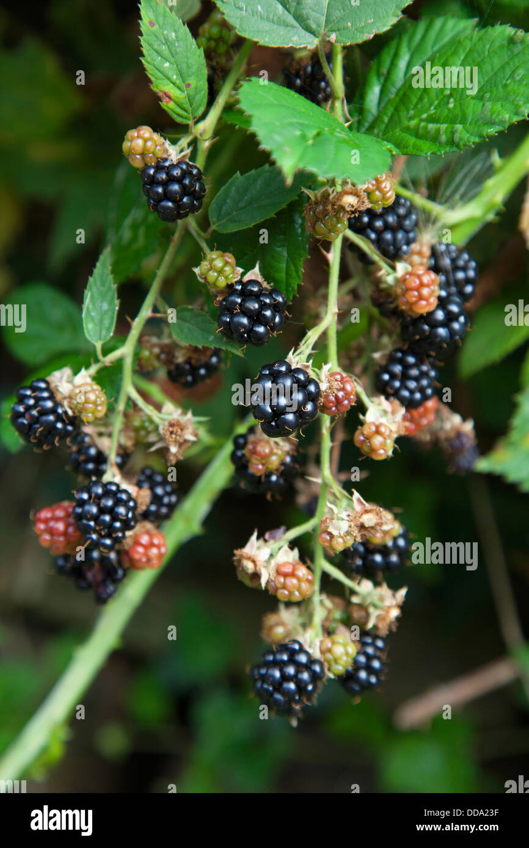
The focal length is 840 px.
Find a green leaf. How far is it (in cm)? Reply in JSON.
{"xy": [309, 135], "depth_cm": 19.8}
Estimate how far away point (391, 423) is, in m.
0.239
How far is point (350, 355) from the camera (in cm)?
27.8
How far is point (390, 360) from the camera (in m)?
0.252
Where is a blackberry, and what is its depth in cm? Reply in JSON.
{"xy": [283, 398], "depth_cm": 20.5}
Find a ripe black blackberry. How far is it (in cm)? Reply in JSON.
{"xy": [287, 678], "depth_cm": 23.7}
